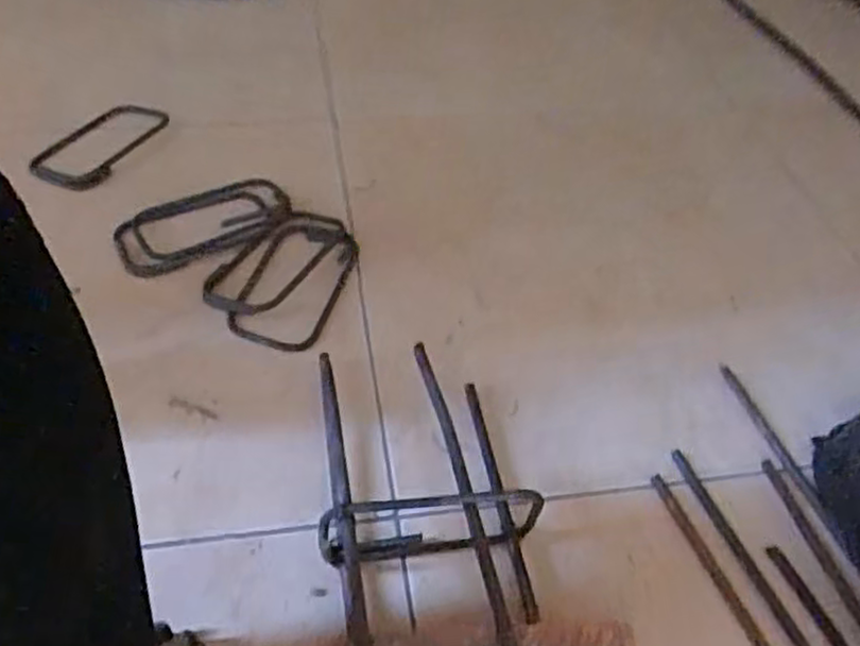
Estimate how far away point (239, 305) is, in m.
0.674
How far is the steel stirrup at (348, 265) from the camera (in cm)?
67.0
